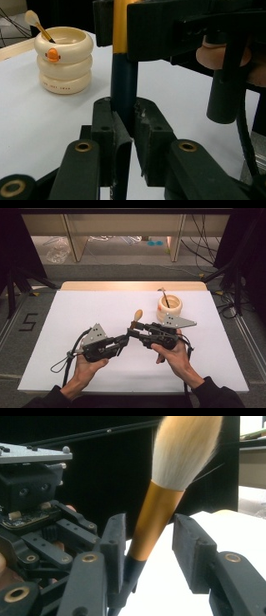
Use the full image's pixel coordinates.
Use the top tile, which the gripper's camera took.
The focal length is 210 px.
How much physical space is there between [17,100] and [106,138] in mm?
338

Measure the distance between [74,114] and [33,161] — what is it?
107mm

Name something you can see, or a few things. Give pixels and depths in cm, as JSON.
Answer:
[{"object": "makeup brush", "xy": [123, 44], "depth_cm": 8.2}]

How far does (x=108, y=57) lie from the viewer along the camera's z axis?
0.523 meters

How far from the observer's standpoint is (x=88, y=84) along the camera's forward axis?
41.3 centimetres

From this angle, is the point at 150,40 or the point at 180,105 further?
the point at 180,105

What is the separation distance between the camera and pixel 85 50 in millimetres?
342

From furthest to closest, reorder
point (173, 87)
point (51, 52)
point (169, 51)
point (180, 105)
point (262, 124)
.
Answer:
point (262, 124) > point (173, 87) > point (180, 105) > point (51, 52) > point (169, 51)

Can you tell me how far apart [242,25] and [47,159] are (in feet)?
0.850

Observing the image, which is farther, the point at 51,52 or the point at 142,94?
the point at 142,94

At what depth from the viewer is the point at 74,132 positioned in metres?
0.309

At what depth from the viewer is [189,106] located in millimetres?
416

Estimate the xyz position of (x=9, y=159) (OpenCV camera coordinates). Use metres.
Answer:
(-0.164, 0.079, 0.252)

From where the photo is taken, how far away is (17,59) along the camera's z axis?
1.466 ft

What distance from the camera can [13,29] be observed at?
187.9 cm

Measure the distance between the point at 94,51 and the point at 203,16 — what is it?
469 mm

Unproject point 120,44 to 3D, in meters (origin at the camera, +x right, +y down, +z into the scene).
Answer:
(-0.005, -0.022, 0.082)

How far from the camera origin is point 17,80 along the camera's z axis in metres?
0.387
